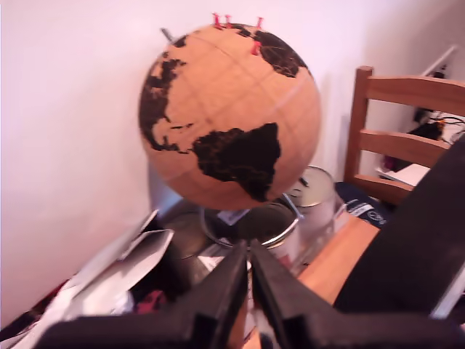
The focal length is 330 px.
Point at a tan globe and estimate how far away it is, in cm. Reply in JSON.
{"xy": [229, 114], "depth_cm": 33.6}
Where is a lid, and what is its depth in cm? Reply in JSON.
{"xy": [312, 190], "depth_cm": 54.9}
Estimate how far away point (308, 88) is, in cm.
37.5
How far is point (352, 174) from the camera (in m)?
0.839
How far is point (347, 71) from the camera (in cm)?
80.4
